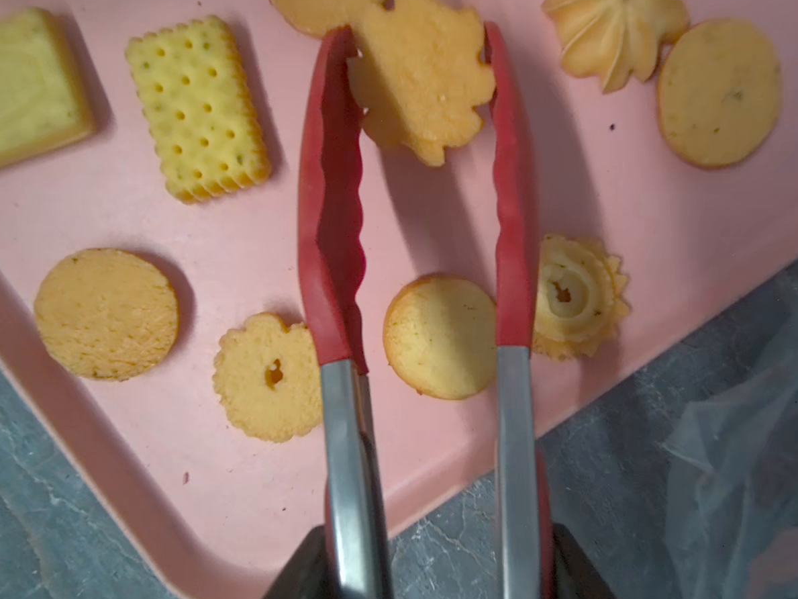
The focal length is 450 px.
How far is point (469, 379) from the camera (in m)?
0.155
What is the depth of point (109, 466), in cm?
15.3
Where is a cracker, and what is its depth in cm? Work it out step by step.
Pixel: (721, 70)
Edge pixels: (657, 95), (781, 90)
Apparent span = sqrt((781 - 657)^2 + (95 - 90)^2) = 124 px
Actual span ≈ 4.2 cm
Distance = focal length * actual span / apparent span = 450 * 4.2 / 124 = 15.2 cm
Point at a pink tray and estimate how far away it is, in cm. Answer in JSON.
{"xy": [211, 497], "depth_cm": 16.1}
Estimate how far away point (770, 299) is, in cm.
16.6
